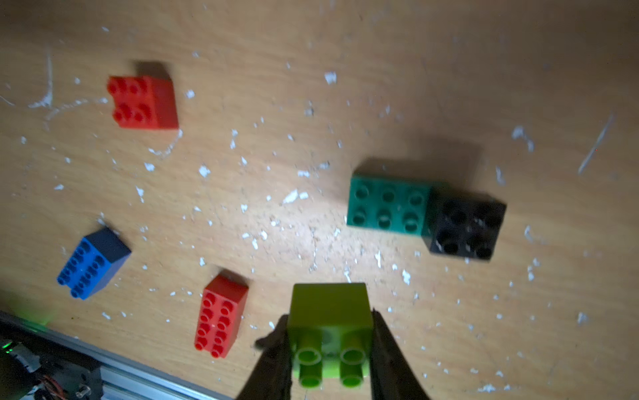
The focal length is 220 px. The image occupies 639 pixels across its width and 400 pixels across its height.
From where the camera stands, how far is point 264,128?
15.9cm

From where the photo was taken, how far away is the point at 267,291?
19.9 cm

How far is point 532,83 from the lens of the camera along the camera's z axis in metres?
0.126

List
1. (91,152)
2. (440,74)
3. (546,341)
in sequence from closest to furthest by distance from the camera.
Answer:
(440,74) → (546,341) → (91,152)

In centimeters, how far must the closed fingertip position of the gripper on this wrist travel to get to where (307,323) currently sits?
2.0

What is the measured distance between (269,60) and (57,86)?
0.598 ft

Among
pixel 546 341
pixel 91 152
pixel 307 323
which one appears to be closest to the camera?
pixel 307 323

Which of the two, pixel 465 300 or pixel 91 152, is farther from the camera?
pixel 91 152

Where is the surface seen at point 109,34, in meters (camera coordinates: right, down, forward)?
(-0.154, -0.110, 0.161)

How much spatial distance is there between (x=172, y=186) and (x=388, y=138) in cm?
17.5

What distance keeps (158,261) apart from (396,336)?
0.736ft

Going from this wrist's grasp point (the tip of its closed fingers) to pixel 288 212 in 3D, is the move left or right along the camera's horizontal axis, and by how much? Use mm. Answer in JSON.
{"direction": "left", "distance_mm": 28}

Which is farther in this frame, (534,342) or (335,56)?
(534,342)

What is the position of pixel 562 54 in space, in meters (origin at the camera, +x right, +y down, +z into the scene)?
(0.129, -0.072, 0.120)

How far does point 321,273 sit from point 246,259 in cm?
6.6

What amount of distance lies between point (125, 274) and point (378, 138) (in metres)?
0.271

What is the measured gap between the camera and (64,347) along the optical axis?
0.274 metres

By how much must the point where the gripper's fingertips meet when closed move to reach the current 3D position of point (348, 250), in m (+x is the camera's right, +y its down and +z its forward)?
(0.019, -0.013, 0.078)

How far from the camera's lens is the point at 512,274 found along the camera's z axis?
0.512 ft

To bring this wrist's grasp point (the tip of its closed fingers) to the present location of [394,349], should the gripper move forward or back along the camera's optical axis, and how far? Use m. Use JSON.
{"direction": "back", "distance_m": 0.027}

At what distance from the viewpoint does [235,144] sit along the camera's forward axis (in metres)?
0.166

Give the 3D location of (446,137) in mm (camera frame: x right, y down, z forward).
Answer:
(78, -35, 141)

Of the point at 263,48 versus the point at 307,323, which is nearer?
the point at 307,323

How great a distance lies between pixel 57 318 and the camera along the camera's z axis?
265mm

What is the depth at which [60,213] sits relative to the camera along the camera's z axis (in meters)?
0.218

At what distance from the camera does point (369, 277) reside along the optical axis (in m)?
0.176

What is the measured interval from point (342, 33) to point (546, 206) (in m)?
0.163
